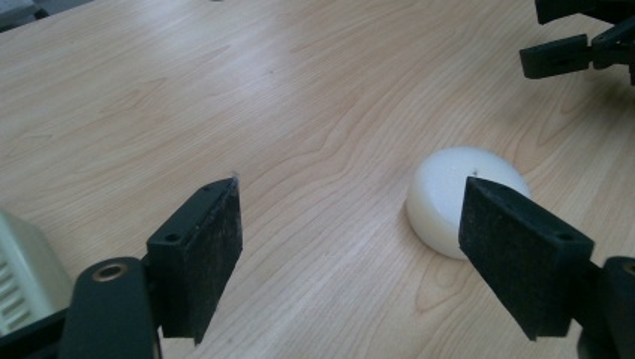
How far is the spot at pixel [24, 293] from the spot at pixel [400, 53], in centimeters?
around 32.3cm
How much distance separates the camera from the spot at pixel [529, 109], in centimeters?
around 26.6cm
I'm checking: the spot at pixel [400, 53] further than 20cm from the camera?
yes
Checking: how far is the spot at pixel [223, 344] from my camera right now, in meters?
around 0.166m
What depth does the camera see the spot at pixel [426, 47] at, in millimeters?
around 320mm
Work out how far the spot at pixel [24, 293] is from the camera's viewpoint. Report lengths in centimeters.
around 15.0cm
